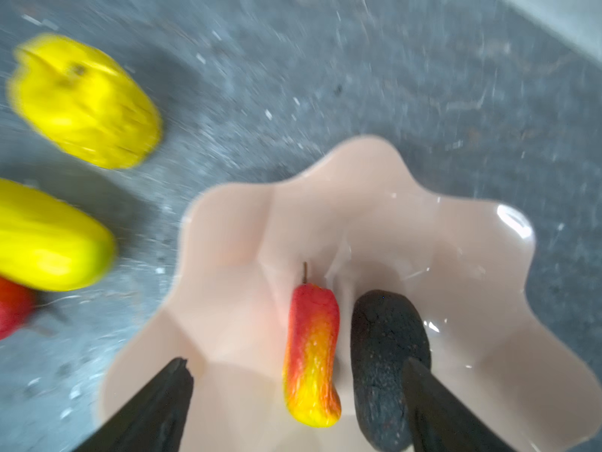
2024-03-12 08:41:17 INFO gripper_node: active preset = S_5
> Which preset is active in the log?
The active preset is S_5.
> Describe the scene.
A pale pink bowl with a wavy rim sits on a mottled grey surface, holding a red and yellow pepper-shaped item and a dark, elongated one. To the left are two yellow items and part of a red one. Dark gripper fingers reach in from the bottom edge.
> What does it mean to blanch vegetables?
Boil briefly, then cool in ice water.
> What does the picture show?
It shows a gripper over a scalloped pink bowl holding two fruit- or vegetable-like items, with more colourful items beside it.
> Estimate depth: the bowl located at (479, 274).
16.2 centimeters
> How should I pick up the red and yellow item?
Grip it gently around the middle and avoid pulling on its thin stem.
